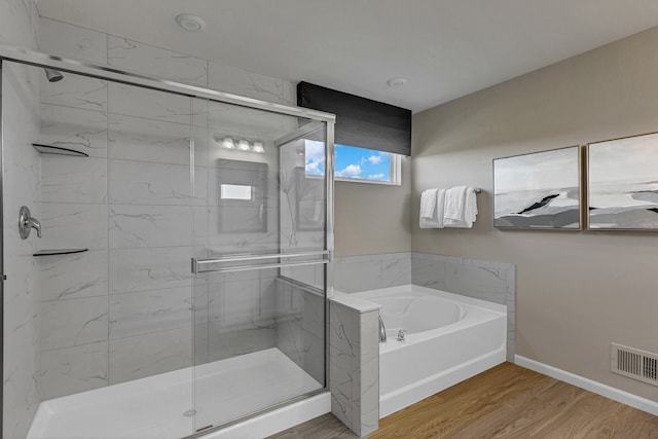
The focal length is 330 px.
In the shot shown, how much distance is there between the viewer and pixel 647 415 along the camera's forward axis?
1994 mm

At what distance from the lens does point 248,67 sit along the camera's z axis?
8.39 feet

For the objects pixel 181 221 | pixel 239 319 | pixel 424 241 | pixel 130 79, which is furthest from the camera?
pixel 424 241

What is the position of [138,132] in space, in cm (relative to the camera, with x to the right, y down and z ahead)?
(-126, -58, 220)

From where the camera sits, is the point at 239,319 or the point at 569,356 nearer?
the point at 239,319

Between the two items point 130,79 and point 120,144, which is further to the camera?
point 120,144

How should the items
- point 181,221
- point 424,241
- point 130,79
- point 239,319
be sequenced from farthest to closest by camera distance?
point 424,241 > point 181,221 > point 239,319 > point 130,79

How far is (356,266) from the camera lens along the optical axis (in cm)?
322

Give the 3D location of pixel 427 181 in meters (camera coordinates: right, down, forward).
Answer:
(1.02, -0.39, 3.44)

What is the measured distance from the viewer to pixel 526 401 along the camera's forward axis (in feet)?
7.10

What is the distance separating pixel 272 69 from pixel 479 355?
2.73 metres

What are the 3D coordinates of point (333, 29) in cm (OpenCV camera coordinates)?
(3, -117, 205)

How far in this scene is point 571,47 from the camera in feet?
7.29

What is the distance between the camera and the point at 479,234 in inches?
117

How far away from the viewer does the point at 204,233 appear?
180cm

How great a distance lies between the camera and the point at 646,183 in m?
1.99

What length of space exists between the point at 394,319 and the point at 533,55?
2.42m

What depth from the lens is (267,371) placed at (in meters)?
1.96

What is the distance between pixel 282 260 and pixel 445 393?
57.7 inches

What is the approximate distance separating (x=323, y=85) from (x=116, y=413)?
275 cm

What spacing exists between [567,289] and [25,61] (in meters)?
3.30

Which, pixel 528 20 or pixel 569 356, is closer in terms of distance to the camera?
pixel 528 20

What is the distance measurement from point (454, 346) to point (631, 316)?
3.57 ft
